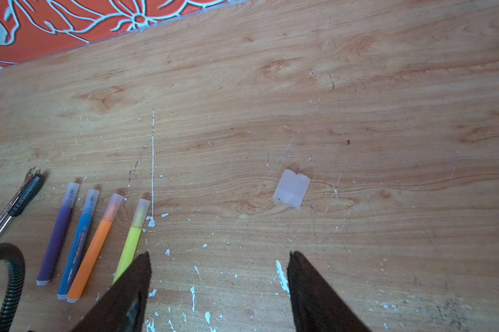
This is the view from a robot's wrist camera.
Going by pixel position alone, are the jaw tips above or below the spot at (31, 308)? In the image, the jaw tips are above the spot at (31, 308).
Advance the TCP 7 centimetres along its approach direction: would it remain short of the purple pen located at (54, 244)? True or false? True.
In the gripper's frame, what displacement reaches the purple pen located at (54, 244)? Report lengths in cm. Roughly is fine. In the end effector's own frame, reaching the purple pen located at (54, 244) takes a move of 24 centimetres to the left, 18 centimetres down and 16 centimetres forward.
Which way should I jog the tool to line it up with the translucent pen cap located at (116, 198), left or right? To center on the translucent pen cap located at (116, 198), the arm must translate left.
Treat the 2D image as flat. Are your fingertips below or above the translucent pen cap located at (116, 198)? In the 2D image, the fingertips are below the translucent pen cap located at (116, 198).
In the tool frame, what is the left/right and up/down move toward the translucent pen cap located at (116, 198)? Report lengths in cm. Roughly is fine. In the gripper's own frame, pointing the fingers straight at the translucent pen cap located at (116, 198) calls for a shift of 15 centimetres to the left and 12 centimetres down.
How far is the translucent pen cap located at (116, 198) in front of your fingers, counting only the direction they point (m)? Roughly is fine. The approach-axis offset between the TCP and the translucent pen cap located at (116, 198) is 0.18 metres.
